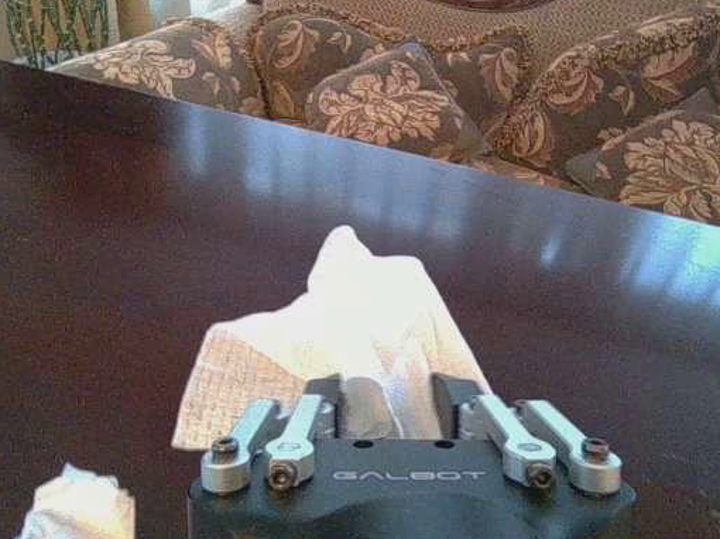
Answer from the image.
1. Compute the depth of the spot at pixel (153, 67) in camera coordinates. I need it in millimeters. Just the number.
1183
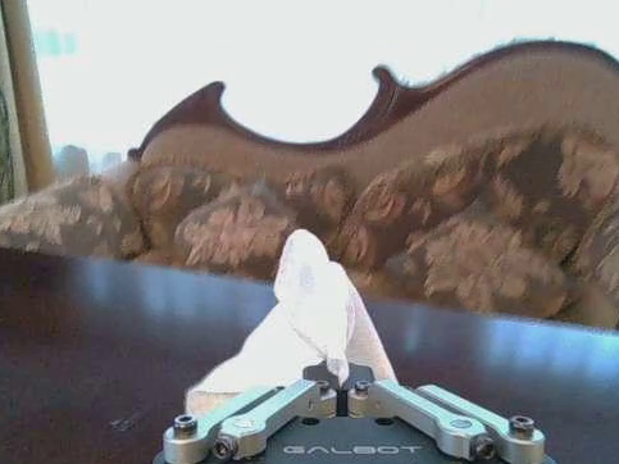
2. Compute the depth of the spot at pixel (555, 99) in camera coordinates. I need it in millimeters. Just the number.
1471
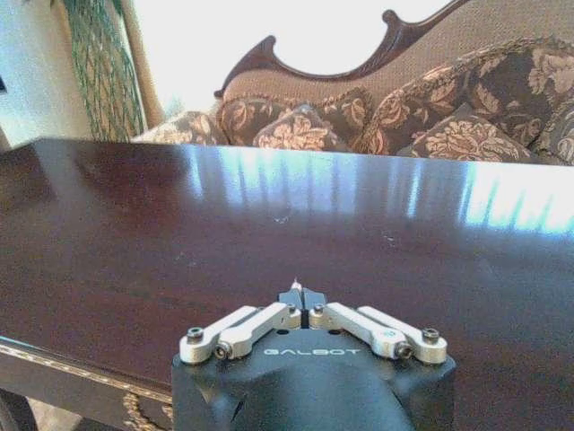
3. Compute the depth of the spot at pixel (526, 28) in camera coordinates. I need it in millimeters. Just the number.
1336
